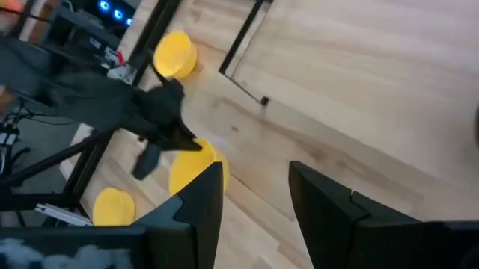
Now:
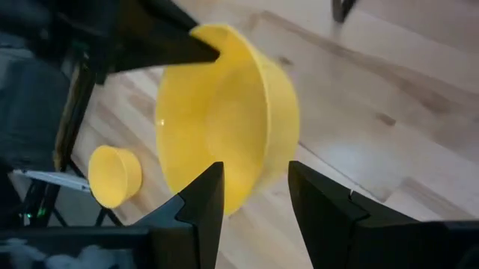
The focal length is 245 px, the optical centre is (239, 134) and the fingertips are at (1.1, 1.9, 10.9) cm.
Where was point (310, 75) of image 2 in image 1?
[249, 137]
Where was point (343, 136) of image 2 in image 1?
[267, 175]
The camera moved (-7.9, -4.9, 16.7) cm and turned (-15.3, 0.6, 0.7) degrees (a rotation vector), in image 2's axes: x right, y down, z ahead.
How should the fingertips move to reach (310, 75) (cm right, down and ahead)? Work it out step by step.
In image 1: (249, 137)
Lens distortion: small
Without the rotation = (249, 137) rotated by (15.3, -0.6, -0.7) degrees = (246, 70)
Disparity in x = 246 - 310 = -64 px
Pixels from centre = 246 - 239 = 7 px
Depth = (focal length * move right - pixels from centre * move ahead) / disparity = (245 * (-7.9) - 7 * 16.7) / (-64) = (-1935.5 - 116.9) / (-64) = -2052.4 / (-64) = 32.1 cm
Right of the camera ≈ 9.5 cm
Down from the camera ≈ -7.8 cm
From the fingertips = (right, down, depth) - fingertips = (9.5, -7.8, 32.1) - (1.1, 1.9, 10.9) = (8.4, -9.7, 21.2) cm
Is that point where the fingertips would close? no
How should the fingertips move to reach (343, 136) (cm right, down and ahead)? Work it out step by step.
In image 1: (267, 175)
Lens distortion: small
Without the rotation = (267, 175) rotated by (15.3, -0.6, -0.7) degrees = (264, 109)
Disparity in x = 264 - 343 = -79 px
Pixels from centre = 264 - 239 = 25 px
Depth = (focal length * move right - pixels from centre * move ahead) / disparity = (245 * (-7.9) - 25 * 16.7) / (-79) = (-1935.5 - 417.5) / (-79) = -2353 / (-79) = 29.8 cm
Right of the camera ≈ 12.9 cm
Down from the camera ≈ 0.2 cm
From the fingertips = (right, down, depth) - fingertips = (12.9, 0.2, 29.8) - (1.1, 1.9, 10.9) = (11.8, -1.7, 18.9) cm
Is that point where the fingertips would close? no
